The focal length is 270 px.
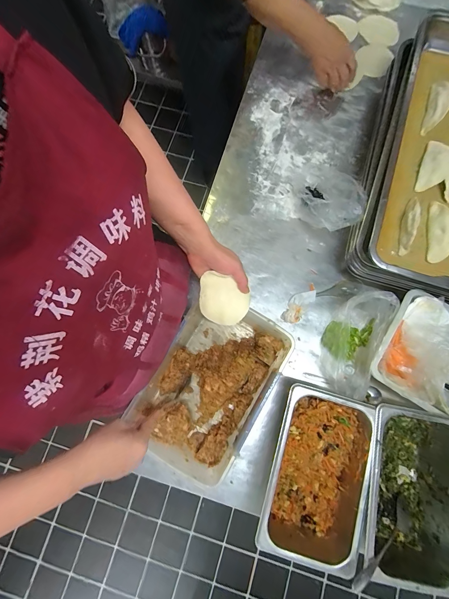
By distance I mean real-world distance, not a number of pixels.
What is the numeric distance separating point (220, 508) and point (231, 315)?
3.533ft

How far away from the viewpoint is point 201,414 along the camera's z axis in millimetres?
552

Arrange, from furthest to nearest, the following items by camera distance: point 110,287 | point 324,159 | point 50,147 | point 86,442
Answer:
point 324,159 > point 86,442 > point 110,287 > point 50,147

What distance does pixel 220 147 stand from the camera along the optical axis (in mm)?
1313

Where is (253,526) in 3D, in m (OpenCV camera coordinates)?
(0.120, 0.935, 1.113)

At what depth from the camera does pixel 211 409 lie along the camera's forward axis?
1.762 ft

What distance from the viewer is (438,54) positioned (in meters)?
0.597

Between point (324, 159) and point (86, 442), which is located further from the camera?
point (324, 159)

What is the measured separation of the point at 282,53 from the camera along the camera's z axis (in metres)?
0.723

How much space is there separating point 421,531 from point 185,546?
0.997 meters

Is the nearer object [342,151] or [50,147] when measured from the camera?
[50,147]

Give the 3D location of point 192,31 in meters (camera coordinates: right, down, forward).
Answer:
(-0.107, -0.884, 0.891)

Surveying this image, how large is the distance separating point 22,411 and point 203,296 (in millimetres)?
318

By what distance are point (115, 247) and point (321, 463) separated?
0.518m

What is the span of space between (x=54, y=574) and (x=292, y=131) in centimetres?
182.8

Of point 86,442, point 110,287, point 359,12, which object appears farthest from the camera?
point 359,12

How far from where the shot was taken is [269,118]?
0.685 m

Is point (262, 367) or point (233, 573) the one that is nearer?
point (262, 367)

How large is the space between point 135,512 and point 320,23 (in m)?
1.705

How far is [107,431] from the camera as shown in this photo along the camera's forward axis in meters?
0.372

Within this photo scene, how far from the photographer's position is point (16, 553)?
1.127m

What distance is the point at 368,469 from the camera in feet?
1.466

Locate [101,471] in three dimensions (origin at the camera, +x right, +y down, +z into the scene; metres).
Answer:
(-0.158, 0.221, 0.347)
